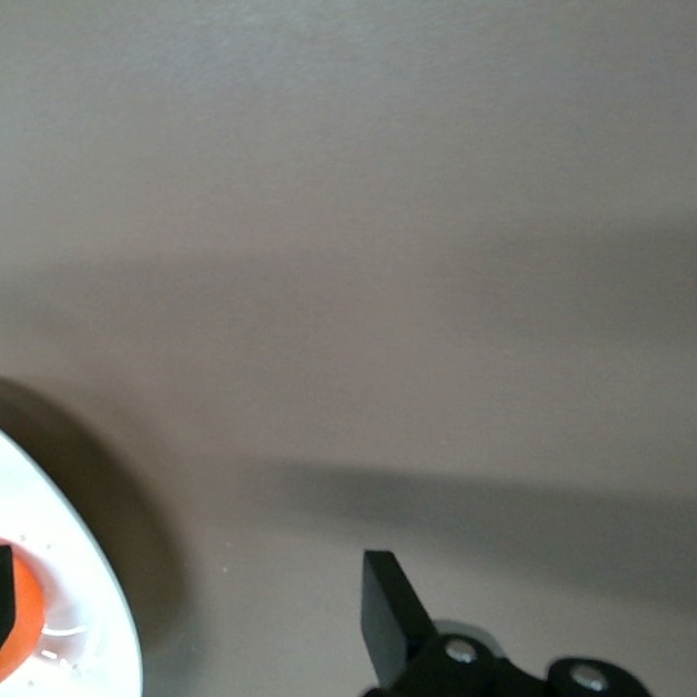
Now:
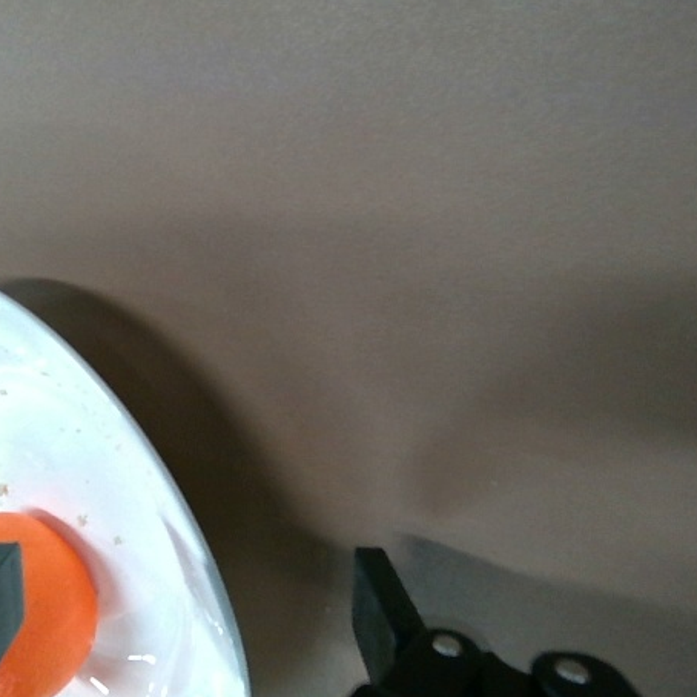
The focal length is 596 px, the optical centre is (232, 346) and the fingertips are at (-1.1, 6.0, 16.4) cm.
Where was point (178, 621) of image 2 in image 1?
[100, 596]
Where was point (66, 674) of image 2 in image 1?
[24, 653]
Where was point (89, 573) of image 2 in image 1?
[33, 574]
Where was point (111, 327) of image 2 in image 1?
[17, 400]
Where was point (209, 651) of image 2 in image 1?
[120, 615]
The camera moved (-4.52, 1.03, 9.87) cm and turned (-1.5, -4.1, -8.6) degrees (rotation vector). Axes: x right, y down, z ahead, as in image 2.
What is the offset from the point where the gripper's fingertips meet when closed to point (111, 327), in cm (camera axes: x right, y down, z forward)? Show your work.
Match in image 1: (17, 400)
Lens distortion: small
With the camera's turn undone = (17, 400) rotated by (1.5, 4.1, 8.6) degrees = (60, 355)
Parallax in x = 60 − 111 = -51 px
Pixels from centre = 60 − 232 = -172 px
Depth = (focal length × move right − pixels from centre × move ahead) ÷ parallax = (596 × (-4.52) − (-172) × 9.87) ÷ (-51) = (-2693.92 − (-1697.64)) ÷ (-51) = -996.28 ÷ (-51) = 19.5 cm
Right of the camera = (x − centre x) × depth ÷ focal length = (111 − 232) × 19.5 ÷ 596 = -4.0 cm
Down from the camera = (y − centre y) × depth ÷ focal length = (327 − 346) × 19.5 ÷ 596 = -0.6 cm
From the fingertips = (right, down, depth) − fingertips = (-4.0, -0.6, 19.5) − (-1.1, 6.0, 16.4) = (-2.9, -6.6, 3.1) cm
Between the fingers? no
